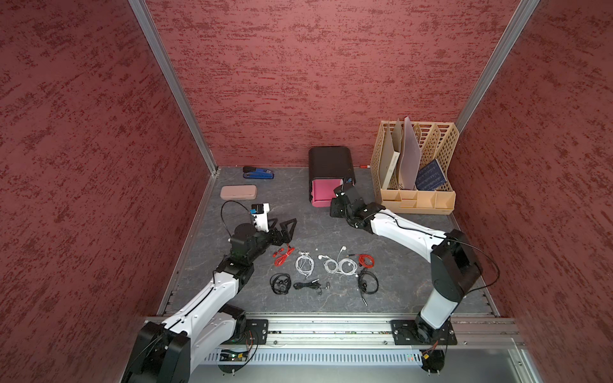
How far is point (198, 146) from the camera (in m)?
1.123
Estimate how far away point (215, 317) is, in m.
0.623
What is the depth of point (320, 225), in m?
1.017
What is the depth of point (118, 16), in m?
0.665
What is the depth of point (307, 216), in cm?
104.3
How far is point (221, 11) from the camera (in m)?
0.733
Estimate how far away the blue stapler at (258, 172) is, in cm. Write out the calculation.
Edges: (242, 172), (273, 172)
Actual span ≈ 15.6 cm
Apparent span = 273 − 242 = 31 px
Focal length ≈ 230 px
Distance = focal length × actual span ÷ apparent span = 230 × 15.6 ÷ 31 = 115.7 cm
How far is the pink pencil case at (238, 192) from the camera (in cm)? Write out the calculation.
Edges: (220, 192), (256, 192)
Actual span ≈ 17.6 cm
Apparent span = 256 − 220 = 36 px
Distance = focal length × actual span ÷ apparent span = 230 × 17.6 ÷ 36 = 112.4 cm
